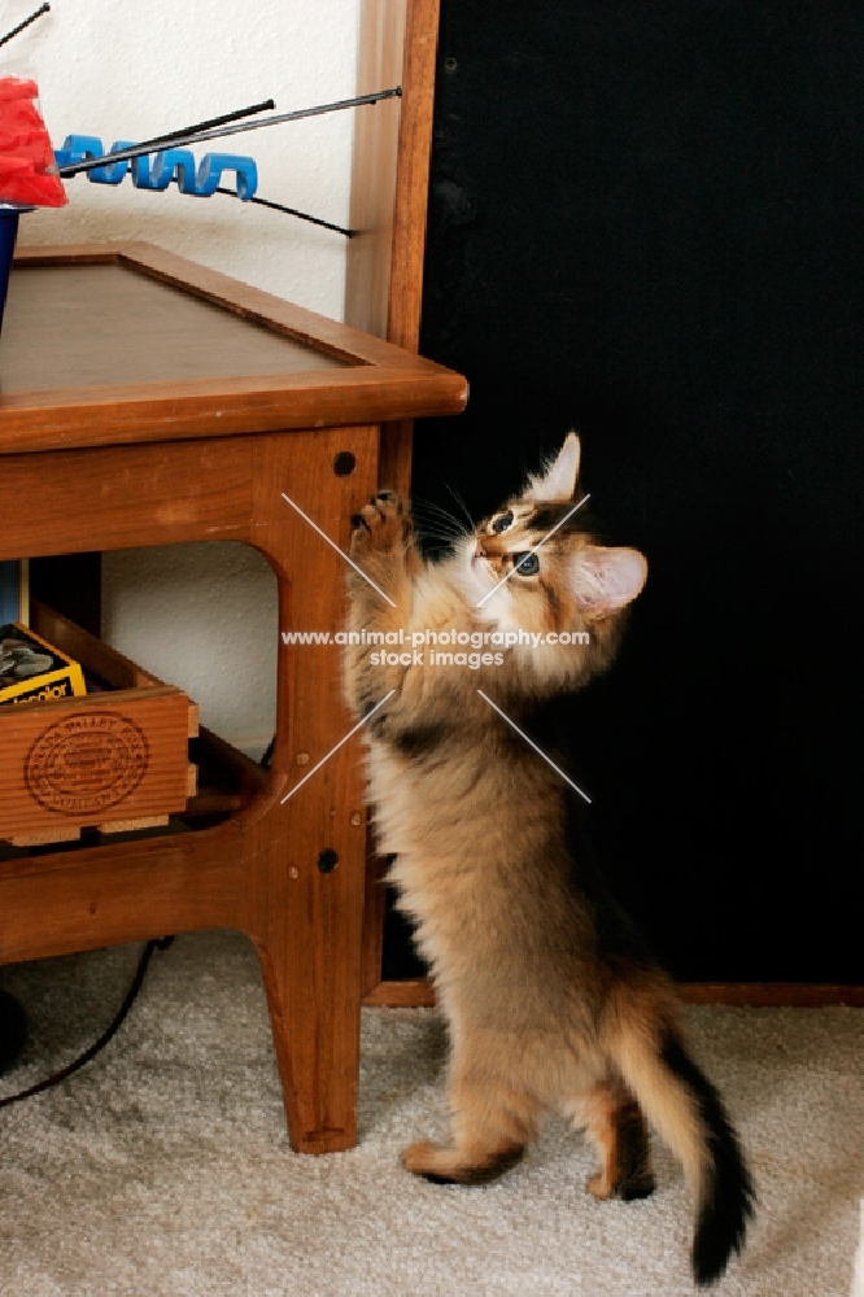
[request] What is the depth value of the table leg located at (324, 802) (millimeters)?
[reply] 1263 millimeters.
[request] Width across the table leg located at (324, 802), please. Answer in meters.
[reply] 0.043 meters.
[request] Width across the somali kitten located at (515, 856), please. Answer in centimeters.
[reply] 9.1 centimeters.
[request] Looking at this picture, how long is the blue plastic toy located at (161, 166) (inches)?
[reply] 4.6 inches.
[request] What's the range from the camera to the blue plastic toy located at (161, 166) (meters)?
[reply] 1.374 meters.
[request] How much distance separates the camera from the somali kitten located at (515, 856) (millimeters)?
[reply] 1256 millimeters.
